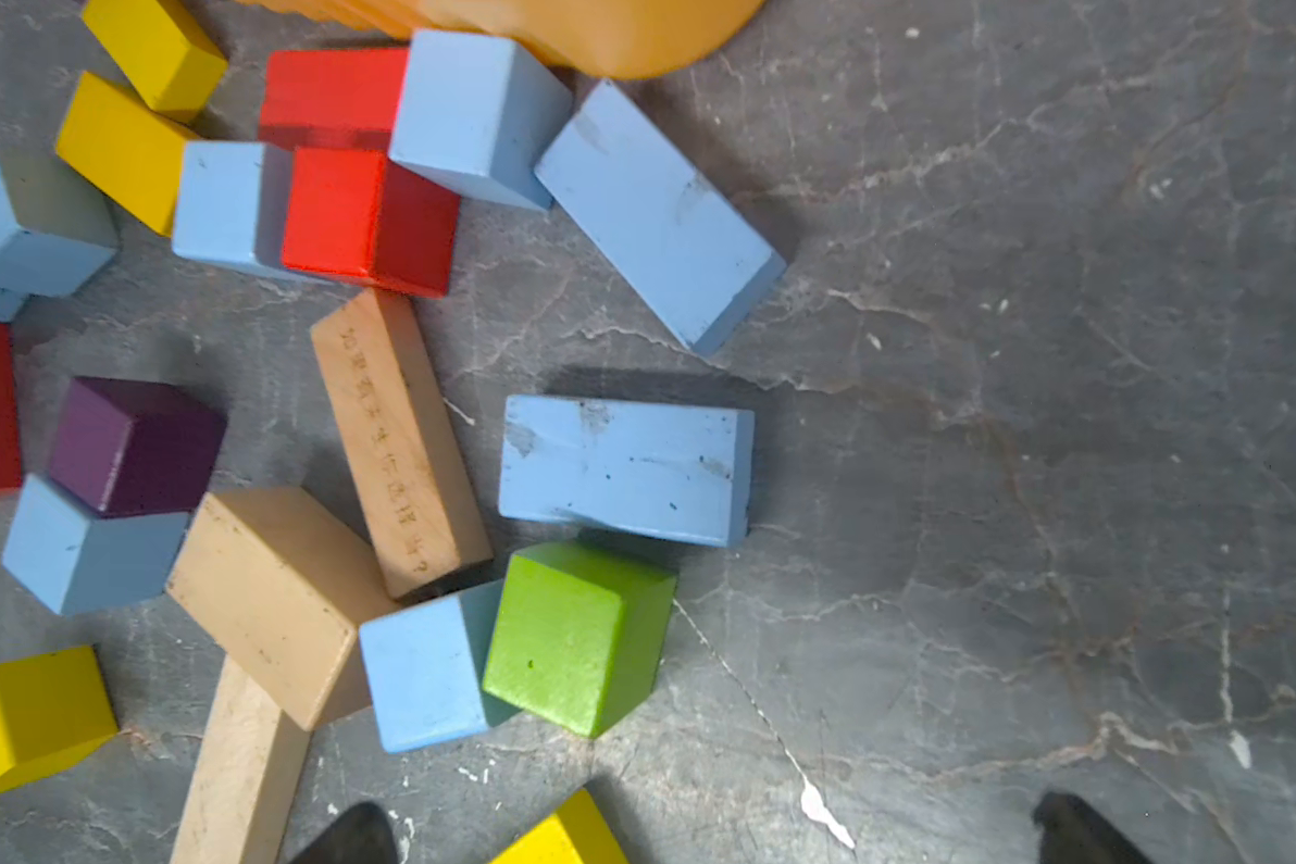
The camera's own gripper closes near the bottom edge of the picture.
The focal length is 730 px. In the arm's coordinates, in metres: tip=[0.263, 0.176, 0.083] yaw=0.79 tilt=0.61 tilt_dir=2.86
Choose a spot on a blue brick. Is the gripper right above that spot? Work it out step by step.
Blue brick: at (645, 468)
Going straight down, the gripper lands at: (824, 677)
Offset right in the image ≈ -0.039 m
Offset up in the image ≈ 0.045 m
Image right, in the arm's axes = (cos(yaw), sin(yaw)) = (cos(0.79), sin(0.79)) = (0.704, 0.710)
Image up, in the arm's axes = (-sin(yaw), cos(yaw)) = (-0.710, 0.704)
Move = offset right × image right + offset up × image up = -0.039 × (0.704, 0.710) + 0.045 × (-0.710, 0.704) = (-0.059, 0.004) m
Target = tip + move = (0.263, 0.176) + (-0.059, 0.004) = (0.204, 0.180) m
Distance to move = √((-0.059)² + 0.004²) = 0.059 m
Lined up (within 0.02 m)? 0.059 ≥ 0.02, so no
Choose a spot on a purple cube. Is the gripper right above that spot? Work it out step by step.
Purple cube: at (138, 437)
Going straight down, the gripper lands at: (824, 677)
Offset right in the image ≈ -0.191 m
Offset up in the image ≈ 0.052 m
Image right, in the arm's axes = (cos(yaw), sin(yaw)) = (cos(0.79), sin(0.79)) = (0.704, 0.710)
Image up, in the arm's axes = (-sin(yaw), cos(yaw)) = (-0.710, 0.704)
Move = offset right × image right + offset up × image up = -0.191 × (0.704, 0.710) + 0.052 × (-0.710, 0.704) = (-0.171, -0.099) m
Target = tip + move = (0.263, 0.176) + (-0.171, -0.099) = (0.092, 0.077) m
Distance to move = √((-0.171)² + (-0.099)²) = 0.198 m
Lined up (within 0.02 m)? 0.198 ≥ 0.02, so no
